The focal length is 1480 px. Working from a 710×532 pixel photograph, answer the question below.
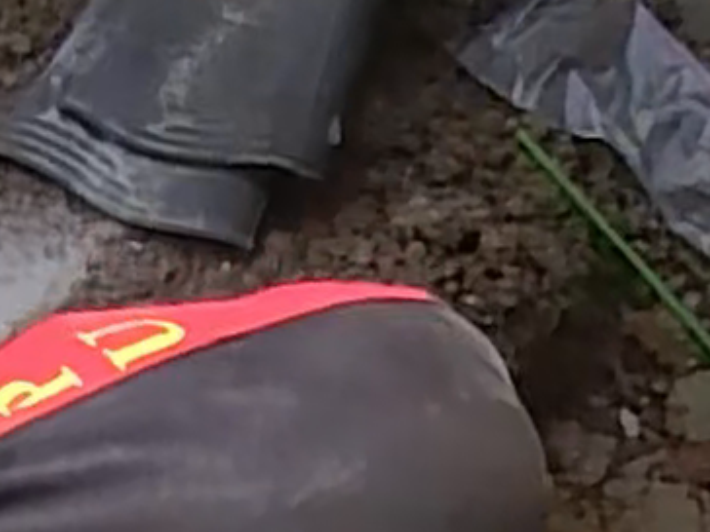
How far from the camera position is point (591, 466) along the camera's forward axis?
3.259 ft

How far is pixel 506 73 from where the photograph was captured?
1022 millimetres

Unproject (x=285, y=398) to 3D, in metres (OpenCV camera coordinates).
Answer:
(-0.021, 0.040, 0.452)

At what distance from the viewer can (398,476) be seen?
439 mm

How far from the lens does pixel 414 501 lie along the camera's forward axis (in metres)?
0.437

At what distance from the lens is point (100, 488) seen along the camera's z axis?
439 millimetres

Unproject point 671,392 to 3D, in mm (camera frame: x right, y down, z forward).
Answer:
(219, 87, 1007)

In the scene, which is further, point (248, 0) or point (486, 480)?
point (248, 0)

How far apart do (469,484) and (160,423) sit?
9.5cm

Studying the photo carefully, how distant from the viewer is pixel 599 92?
1033mm

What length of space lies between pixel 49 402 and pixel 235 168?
48.8 centimetres

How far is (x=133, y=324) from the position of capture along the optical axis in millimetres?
483

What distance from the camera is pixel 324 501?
0.434 metres

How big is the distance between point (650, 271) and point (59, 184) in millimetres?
406

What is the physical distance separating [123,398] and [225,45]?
1.845 feet

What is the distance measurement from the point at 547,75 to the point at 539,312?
18.3cm

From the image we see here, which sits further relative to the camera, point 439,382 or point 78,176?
point 78,176

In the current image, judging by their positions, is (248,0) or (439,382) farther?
(248,0)

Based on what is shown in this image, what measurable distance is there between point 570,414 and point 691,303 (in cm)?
11.9

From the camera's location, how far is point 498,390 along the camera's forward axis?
0.481 metres

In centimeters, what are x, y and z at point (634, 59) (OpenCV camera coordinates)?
(19.7, -14.5, 103.6)
